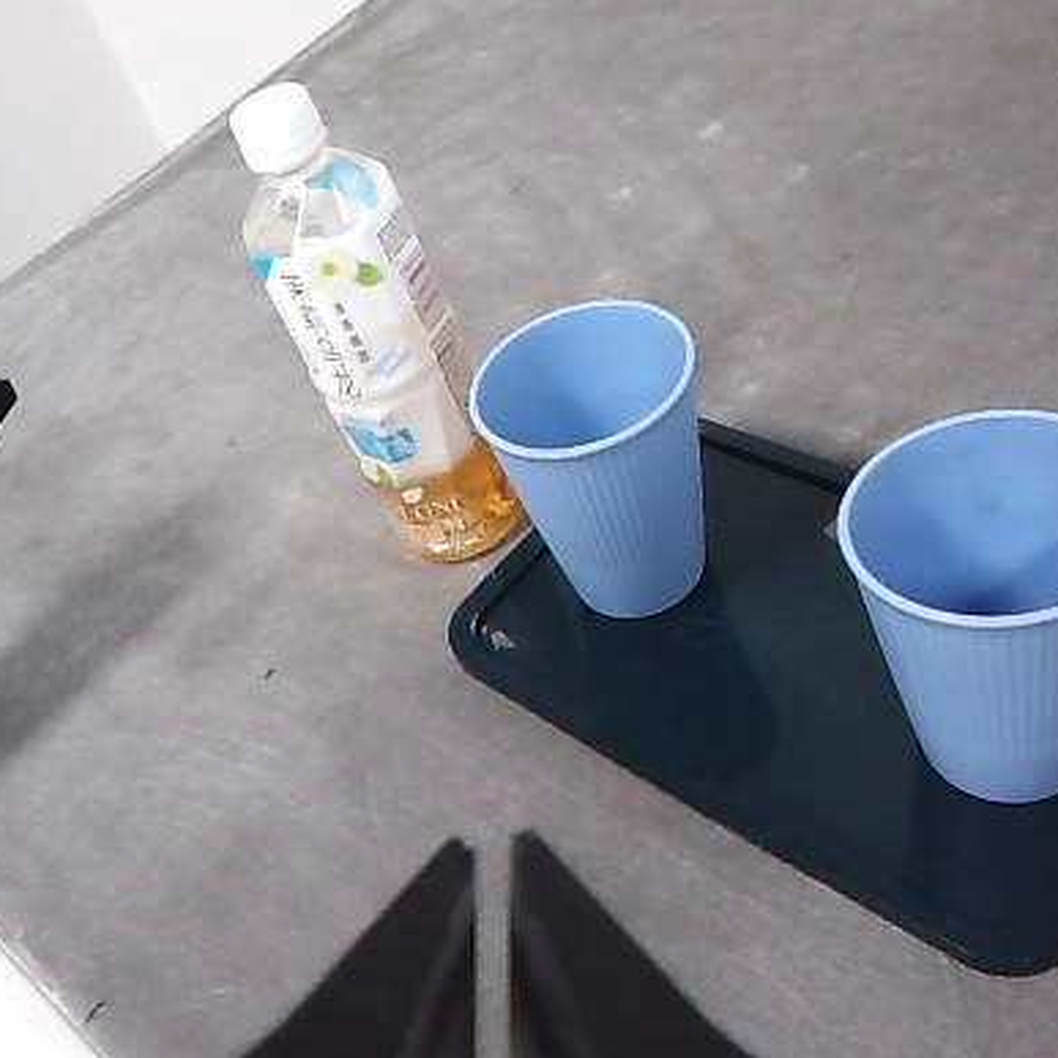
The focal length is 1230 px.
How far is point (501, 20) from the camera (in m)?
0.91
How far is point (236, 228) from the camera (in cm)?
83.1
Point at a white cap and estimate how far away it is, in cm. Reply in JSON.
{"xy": [280, 132], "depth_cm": 42.5}
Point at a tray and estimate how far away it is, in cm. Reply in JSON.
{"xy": [753, 701], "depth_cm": 45.4}
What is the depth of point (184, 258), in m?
0.83
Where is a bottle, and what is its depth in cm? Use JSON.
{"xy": [334, 250], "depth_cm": 43.9}
